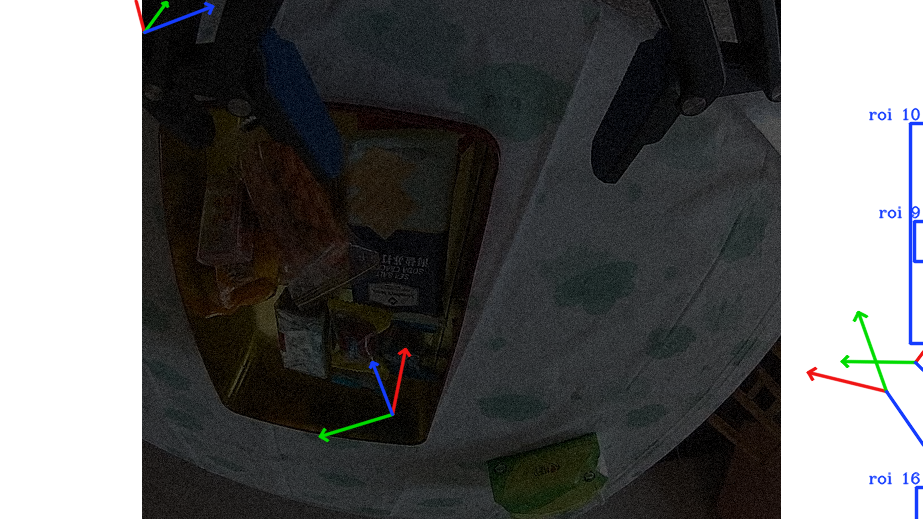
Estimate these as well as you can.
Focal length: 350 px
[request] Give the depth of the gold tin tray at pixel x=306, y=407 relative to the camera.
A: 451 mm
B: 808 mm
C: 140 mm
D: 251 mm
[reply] D
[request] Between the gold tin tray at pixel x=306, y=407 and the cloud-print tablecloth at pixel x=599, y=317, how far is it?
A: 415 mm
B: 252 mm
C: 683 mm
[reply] B
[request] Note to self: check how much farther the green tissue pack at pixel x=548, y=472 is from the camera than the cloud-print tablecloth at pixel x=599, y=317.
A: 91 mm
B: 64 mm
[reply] B
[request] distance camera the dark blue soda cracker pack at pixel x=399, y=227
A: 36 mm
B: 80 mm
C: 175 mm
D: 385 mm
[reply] C
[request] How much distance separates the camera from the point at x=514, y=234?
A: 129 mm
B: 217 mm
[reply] B
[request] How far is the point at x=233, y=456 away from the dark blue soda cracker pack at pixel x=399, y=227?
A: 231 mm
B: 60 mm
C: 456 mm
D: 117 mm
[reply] C
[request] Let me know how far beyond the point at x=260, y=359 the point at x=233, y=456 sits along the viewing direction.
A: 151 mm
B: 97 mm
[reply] B
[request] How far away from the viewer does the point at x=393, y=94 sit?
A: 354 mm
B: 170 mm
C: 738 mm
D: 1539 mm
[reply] B
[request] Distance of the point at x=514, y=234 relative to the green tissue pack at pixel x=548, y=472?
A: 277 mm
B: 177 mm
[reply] A
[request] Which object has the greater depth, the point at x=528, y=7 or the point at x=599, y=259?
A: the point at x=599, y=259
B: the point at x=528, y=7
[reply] A
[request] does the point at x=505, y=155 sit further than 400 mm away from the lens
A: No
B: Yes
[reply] A
